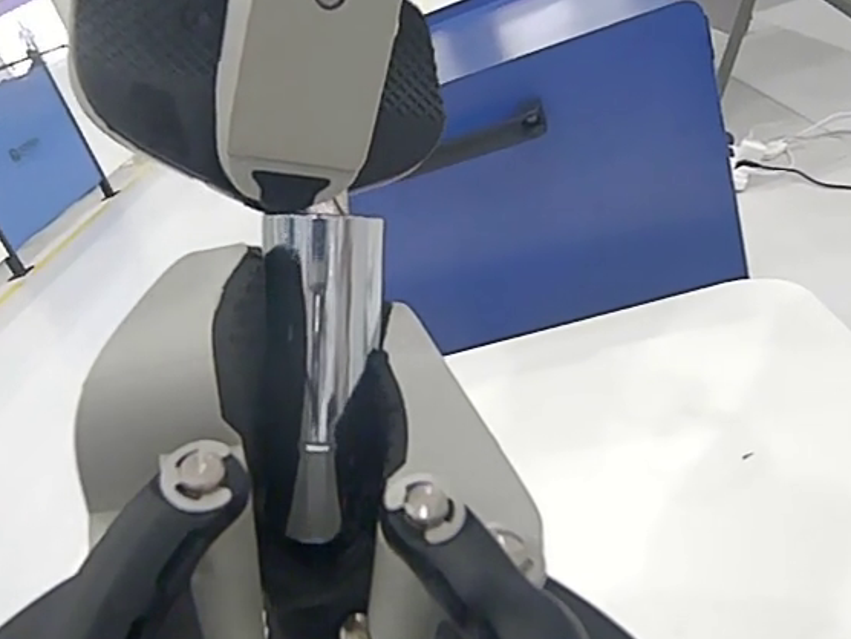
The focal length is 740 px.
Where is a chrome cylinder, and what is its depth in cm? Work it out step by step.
Position in the image: (340, 253)
Edge pixels: (323, 207), (323, 541)
Apparent size = 541 − 207 = 334 px
Physical size ≈ 5.0 cm
Distance = focal length × physical size / apparent size = 740 × 5.0 / 334 = 11.1 cm
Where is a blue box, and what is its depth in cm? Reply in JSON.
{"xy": [612, 207], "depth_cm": 63.7}
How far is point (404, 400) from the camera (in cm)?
10.6
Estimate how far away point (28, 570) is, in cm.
171.5
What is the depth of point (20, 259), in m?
4.564
